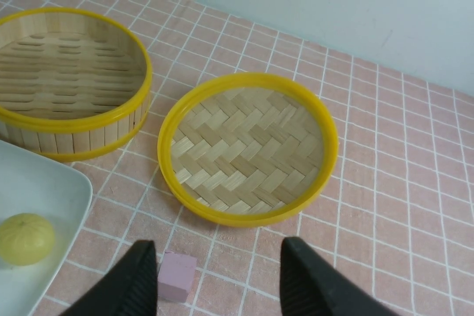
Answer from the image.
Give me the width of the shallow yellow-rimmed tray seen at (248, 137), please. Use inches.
8.8 inches
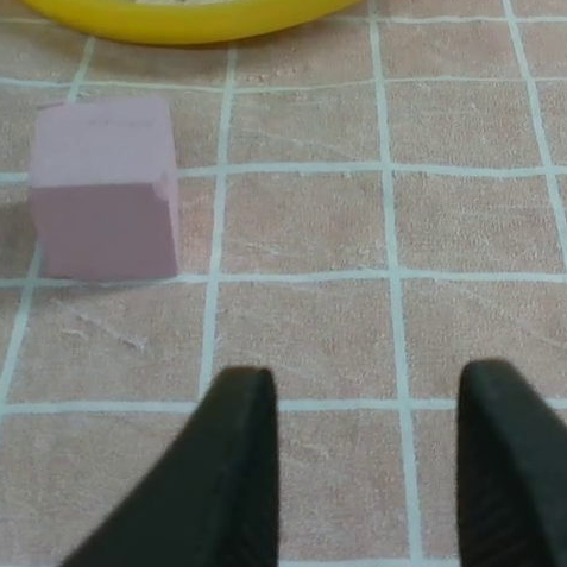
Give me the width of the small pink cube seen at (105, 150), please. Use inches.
1.4 inches
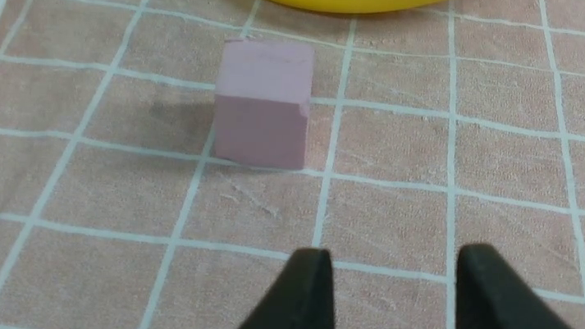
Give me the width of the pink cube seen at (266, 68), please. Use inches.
1.3 inches
